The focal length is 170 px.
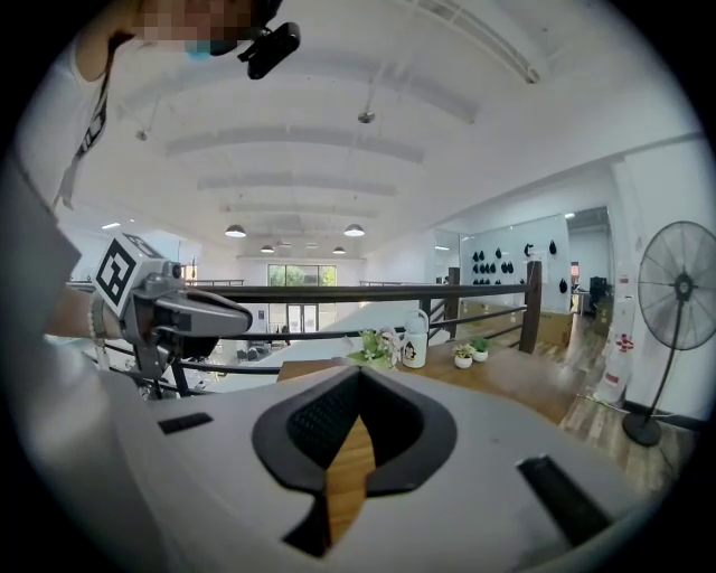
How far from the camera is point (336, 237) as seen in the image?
602.2cm

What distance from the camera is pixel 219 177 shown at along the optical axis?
3.095 metres

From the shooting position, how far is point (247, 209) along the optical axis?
4291mm

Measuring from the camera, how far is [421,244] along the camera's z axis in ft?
12.083

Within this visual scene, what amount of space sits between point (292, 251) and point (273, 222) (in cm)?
124.9

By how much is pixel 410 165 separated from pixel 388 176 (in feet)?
1.940

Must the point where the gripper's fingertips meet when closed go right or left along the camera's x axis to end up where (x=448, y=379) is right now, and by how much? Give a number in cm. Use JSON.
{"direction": "right", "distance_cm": 30.1}

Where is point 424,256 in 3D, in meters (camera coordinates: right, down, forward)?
(1.509, -0.558, 3.685)

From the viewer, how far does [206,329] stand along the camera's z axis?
131mm

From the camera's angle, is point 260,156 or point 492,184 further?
point 260,156

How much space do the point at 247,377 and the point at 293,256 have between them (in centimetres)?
559.0

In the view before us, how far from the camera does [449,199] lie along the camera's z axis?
2.586 metres

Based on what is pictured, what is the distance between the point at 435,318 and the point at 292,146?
14.142ft

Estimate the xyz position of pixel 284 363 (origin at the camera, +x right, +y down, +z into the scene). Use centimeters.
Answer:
(-28.9, 32.1, 58.8)

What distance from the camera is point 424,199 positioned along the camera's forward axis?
327.2 cm

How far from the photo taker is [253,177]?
340.8 cm

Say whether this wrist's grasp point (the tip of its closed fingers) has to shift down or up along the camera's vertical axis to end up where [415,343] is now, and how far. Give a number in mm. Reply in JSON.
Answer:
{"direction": "down", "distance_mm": 169}

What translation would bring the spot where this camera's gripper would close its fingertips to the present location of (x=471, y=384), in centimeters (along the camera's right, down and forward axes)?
(36.3, 27.4, 31.6)

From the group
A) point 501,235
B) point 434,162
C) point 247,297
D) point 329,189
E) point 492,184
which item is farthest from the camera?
point 329,189

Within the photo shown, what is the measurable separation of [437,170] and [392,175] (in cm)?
121.8

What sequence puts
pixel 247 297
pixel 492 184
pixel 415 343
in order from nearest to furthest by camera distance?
1. pixel 415 343
2. pixel 247 297
3. pixel 492 184

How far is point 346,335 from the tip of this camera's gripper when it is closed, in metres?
0.756

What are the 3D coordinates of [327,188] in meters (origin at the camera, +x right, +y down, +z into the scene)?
(-0.833, -2.453, 4.088)

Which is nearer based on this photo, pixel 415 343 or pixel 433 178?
pixel 415 343

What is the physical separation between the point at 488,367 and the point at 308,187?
478.4 centimetres

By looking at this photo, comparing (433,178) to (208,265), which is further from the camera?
(208,265)

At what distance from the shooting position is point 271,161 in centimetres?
305.8
